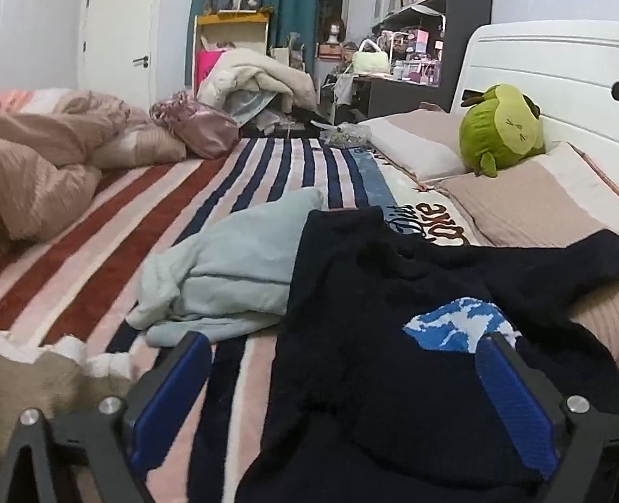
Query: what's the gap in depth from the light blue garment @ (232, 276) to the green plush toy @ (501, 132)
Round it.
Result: It's 29 cm deeper.
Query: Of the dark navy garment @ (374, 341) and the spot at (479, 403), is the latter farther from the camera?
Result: nope
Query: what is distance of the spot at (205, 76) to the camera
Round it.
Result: Estimated at 232 cm.
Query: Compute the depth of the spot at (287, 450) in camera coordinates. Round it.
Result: I'd say 24 cm.
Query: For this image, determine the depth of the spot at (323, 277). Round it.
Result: That's 36 cm.
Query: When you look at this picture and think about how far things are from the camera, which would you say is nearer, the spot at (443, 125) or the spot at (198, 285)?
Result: The spot at (198, 285).
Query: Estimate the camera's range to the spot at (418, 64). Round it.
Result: About 165 cm from the camera.
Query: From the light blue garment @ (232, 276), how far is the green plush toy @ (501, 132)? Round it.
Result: 70 cm
